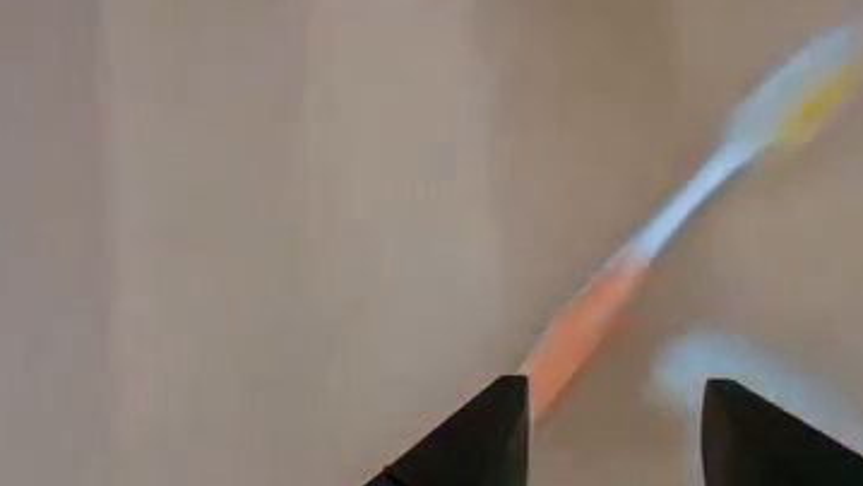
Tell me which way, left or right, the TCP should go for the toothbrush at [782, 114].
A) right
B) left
A
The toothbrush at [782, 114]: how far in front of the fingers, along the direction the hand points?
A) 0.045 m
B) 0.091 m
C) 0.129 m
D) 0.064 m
B
